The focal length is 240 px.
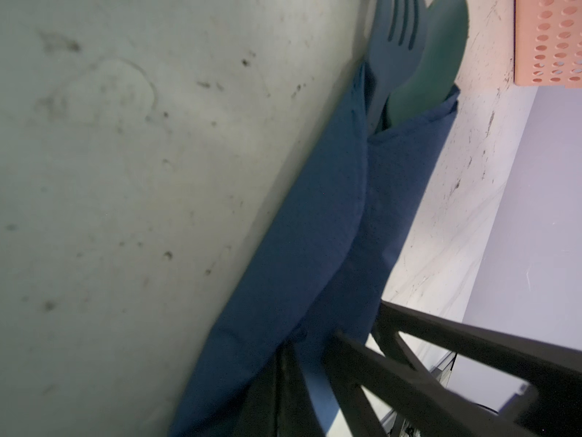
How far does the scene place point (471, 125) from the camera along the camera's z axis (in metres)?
0.240

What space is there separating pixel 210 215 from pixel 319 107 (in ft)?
0.173

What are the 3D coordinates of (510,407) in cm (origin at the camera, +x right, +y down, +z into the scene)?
(8.6, 7.0, 10.2)

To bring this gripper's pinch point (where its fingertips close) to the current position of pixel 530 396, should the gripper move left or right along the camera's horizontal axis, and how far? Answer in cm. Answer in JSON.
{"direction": "right", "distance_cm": 9.4}

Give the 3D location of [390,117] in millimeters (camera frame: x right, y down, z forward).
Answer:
(41, -39, 102)

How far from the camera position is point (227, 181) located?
0.069m

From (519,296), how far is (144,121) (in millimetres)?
762

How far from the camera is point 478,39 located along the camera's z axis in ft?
0.652

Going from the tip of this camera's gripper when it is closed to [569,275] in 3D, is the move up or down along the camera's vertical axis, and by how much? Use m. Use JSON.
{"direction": "down", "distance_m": 0.057}

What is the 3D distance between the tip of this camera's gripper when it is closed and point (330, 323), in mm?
25

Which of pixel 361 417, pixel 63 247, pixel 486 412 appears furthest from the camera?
pixel 361 417

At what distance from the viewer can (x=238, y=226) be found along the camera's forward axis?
2.98 inches

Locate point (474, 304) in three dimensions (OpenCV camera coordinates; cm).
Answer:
(43.6, 19.2, 61.0)

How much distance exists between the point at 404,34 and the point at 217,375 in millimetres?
127

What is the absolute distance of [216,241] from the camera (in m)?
0.072

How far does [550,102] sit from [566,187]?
0.586 feet

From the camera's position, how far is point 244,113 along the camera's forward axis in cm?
6.8

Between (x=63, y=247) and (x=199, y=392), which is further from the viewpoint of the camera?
(x=199, y=392)

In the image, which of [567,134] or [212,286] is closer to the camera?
[212,286]

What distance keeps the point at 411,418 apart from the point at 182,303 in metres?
0.074

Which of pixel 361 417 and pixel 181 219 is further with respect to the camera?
pixel 361 417

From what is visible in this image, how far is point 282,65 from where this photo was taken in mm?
72

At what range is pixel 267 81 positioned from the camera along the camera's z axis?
0.231 feet

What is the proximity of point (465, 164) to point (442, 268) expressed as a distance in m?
0.114

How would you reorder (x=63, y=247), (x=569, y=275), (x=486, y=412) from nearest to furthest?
(x=63, y=247) → (x=486, y=412) → (x=569, y=275)

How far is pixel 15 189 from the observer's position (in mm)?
40

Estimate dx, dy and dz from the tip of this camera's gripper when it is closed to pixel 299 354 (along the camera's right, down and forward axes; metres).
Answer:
(0.009, 0.001, 0.004)
